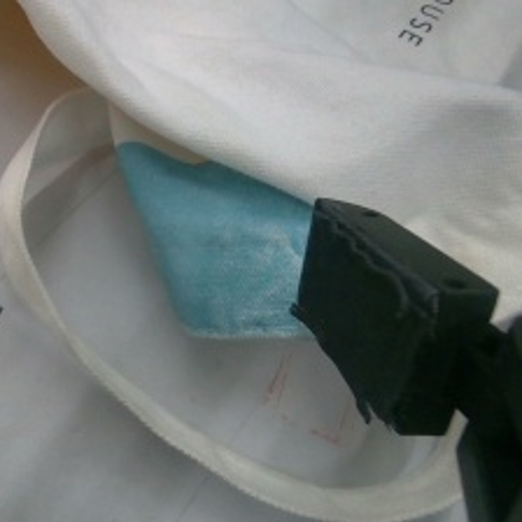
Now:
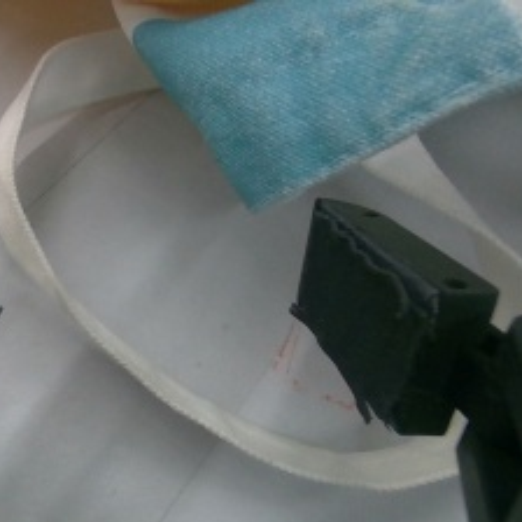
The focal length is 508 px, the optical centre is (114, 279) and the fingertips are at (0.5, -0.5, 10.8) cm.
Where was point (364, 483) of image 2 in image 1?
[346, 520]
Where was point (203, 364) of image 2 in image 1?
[197, 399]
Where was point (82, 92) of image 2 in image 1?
[84, 138]
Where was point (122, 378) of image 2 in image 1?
[121, 414]
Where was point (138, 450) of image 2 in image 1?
[136, 483]
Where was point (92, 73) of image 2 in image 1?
[93, 122]
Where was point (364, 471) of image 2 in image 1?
[347, 509]
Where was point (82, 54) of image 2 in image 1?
[84, 106]
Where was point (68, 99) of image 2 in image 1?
[72, 145]
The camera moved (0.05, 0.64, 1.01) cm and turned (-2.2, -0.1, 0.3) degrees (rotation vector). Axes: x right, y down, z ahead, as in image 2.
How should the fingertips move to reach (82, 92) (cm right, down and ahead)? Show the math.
Match in image 1: (84, 138)
Lens distortion: small
Without the rotation = (84, 138) rotated by (2.2, 0.1, -0.3) degrees = (84, 117)
Shift in y = 117 - 92 = 25 px
Pixels from centre = 117 - 279 = -162 px
Depth = (focal length * move down - pixels from centre * move ahead) / shift = (508 * 0.64 - (-162) * 1.01) / 25 = (325.12 - (-163.62)) / 25 = 488.74 / 25 = 19.5 cm
Right of the camera = (x - centre x) * depth / focal length = (82 - 114) * 19.5 / 508 = -1.2 cm
Down from the camera = (y - centre y) * depth / focal length = (92 - 279) * 19.5 / 508 = -7.2 cm
From the fingertips = (right, down, depth) - fingertips = (-1.2, -7.2, 19.5) - (0.5, -0.5, 10.8) = (-1.7, -6.7, 8.7) cm
Is that point where the fingertips would close? no
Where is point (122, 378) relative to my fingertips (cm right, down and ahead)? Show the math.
Match in image 1: (121, 414)
Lens distortion: small
Without the rotation = (121, 414) rotated by (2.2, 0.1, -0.3) degrees = (122, 393)
Shift in y = 393 - 378 = 15 px
Pixels from centre = 393 - 279 = 114 px
Depth = (focal length * move down - pixels from centre * move ahead) / shift = (508 * 0.64 - 114 * 1.01) / 15 = (325.12 - 115.14) / 15 = 209.98 / 15 = 14.0 cm
Right of the camera = (x - centre x) * depth / focal length = (122 - 114) * 14.0 / 508 = 0.2 cm
Down from the camera = (y - centre y) * depth / focal length = (378 - 279) * 14.0 / 508 = 2.7 cm
From the fingertips = (right, down, depth) - fingertips = (0.2, 2.7, 14.0) - (0.5, -0.5, 10.8) = (-0.3, 3.2, 3.2) cm
Is that point where the fingertips would close? no
